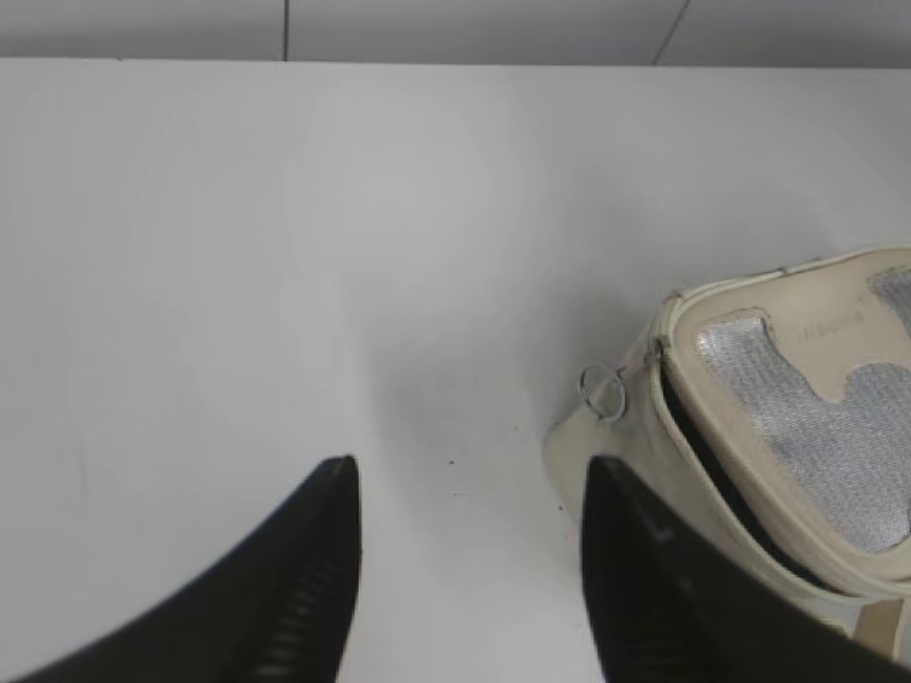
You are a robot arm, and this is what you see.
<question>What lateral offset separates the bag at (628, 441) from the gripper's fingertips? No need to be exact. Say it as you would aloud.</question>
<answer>Right: seventy-five millimetres.</answer>
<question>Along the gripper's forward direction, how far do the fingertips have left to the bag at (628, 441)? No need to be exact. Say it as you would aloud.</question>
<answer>One hundred eighty-two millimetres.</answer>
